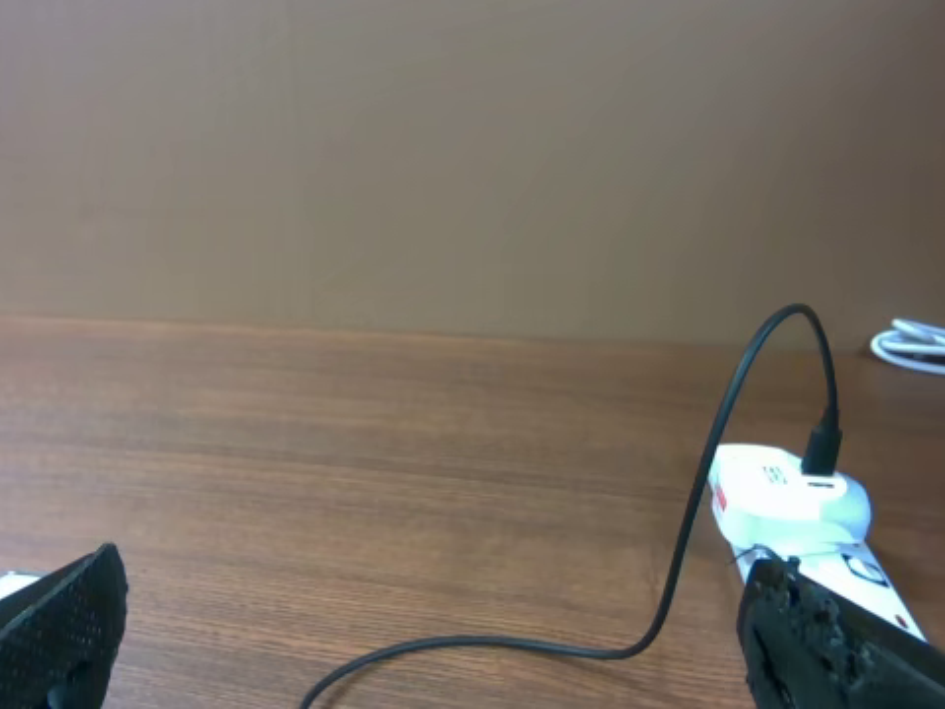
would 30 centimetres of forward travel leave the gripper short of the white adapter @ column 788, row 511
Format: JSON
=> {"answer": false}
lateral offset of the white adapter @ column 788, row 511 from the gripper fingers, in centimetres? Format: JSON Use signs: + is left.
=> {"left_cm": -17.5}
